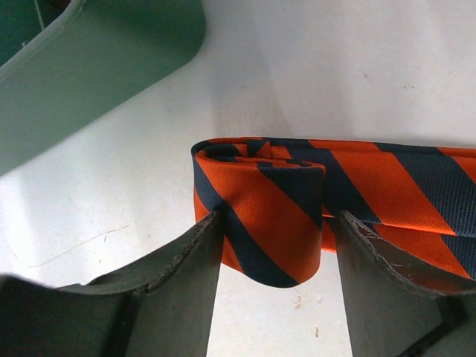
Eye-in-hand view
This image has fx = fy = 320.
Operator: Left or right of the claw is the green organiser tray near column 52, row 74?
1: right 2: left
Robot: 2
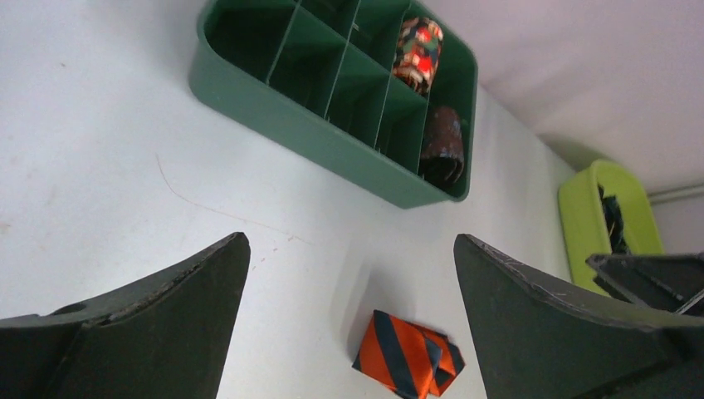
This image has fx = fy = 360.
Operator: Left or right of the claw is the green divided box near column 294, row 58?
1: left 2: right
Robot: 1
